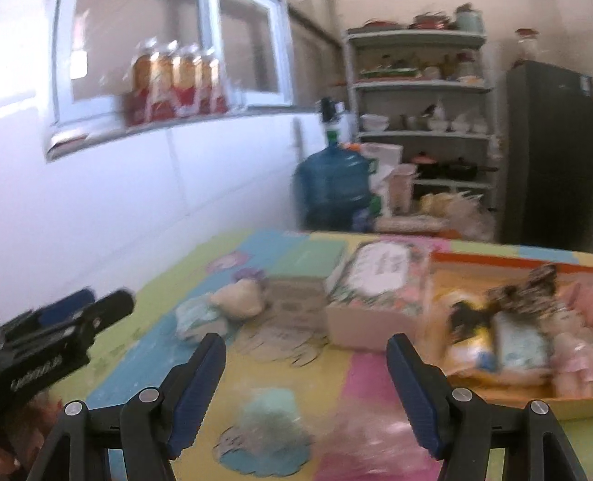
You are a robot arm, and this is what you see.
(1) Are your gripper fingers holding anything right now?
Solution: No, there is nothing between my gripper fingers.
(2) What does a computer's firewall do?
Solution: Filters network traffic to block unwanted connections
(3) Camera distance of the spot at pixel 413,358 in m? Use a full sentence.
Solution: The camera is separated from the spot at pixel 413,358 by 0.089 metres.
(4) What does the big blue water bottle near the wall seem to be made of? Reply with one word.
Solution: Plastic
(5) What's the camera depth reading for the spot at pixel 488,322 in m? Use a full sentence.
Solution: Looking through the camera, the spot at pixel 488,322 is about 0.208 metres away.
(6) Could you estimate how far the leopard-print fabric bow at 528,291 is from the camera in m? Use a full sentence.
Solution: From the lens, the leopard-print fabric bow at 528,291 is about 0.202 metres away.
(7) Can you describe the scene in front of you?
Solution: I'm facing a table with a colourful patterned surface, with small wrapped packets, boxes and an orange-rimmed tray of assorted items on it. Behind it are a large blue water bottle, shelves full of kitchenware and a tall dark cabinet or fridge. Windows run along the white wall to the left, with jars standing on the sill.
